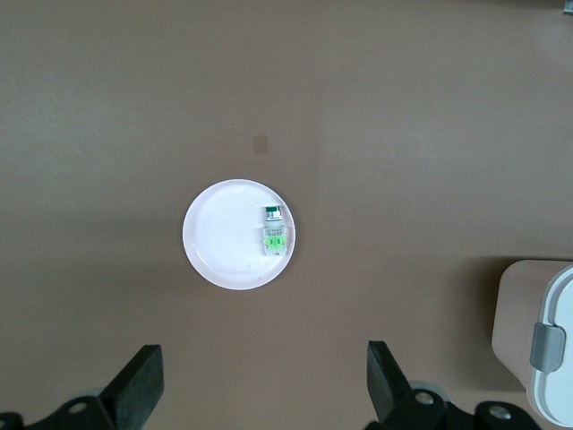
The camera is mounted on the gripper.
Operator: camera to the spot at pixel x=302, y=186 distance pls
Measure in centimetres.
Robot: 58.6 centimeters
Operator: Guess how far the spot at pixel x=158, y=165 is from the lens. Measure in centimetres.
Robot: 57.3 centimeters
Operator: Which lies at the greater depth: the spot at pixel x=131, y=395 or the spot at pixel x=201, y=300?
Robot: the spot at pixel x=201, y=300
